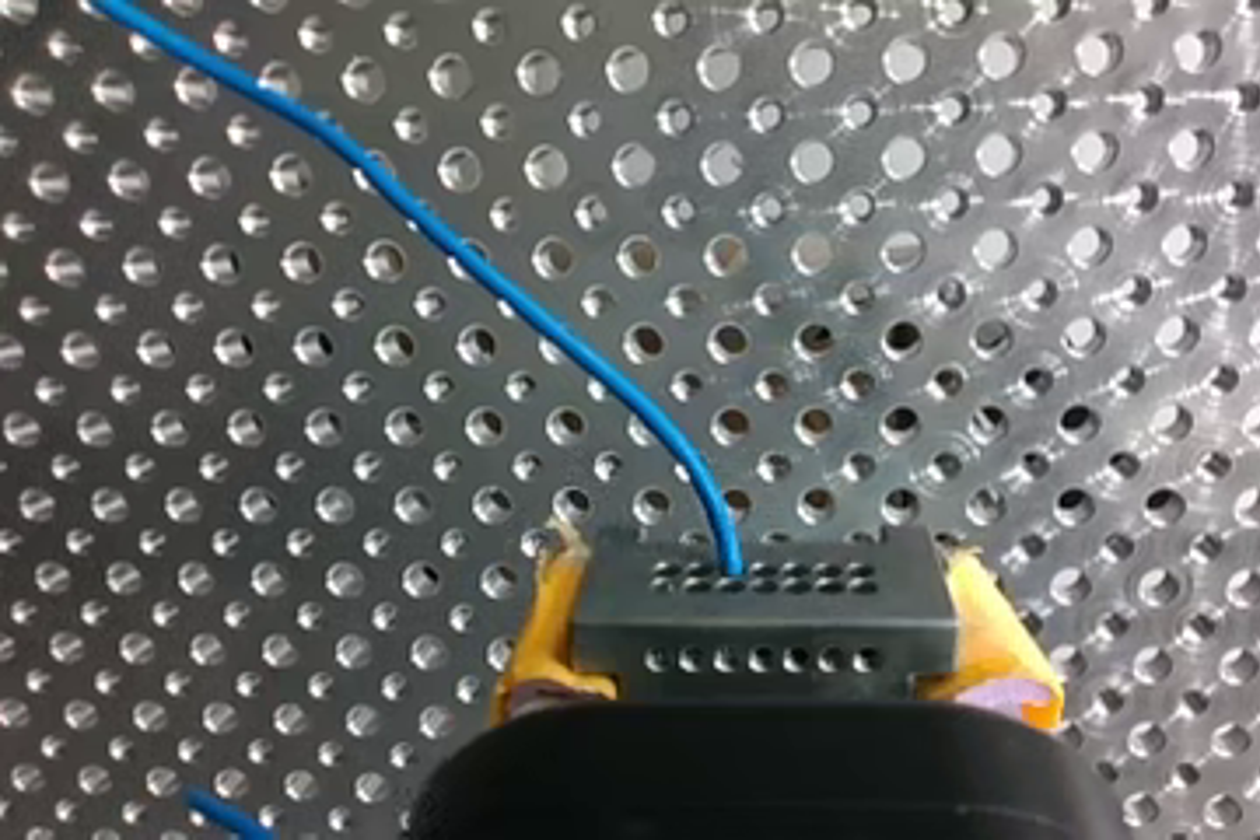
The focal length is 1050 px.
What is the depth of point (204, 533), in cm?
27.0
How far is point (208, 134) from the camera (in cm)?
24.3
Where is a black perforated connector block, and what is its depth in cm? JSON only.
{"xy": [831, 624], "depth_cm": 10.9}
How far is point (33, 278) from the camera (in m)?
0.256
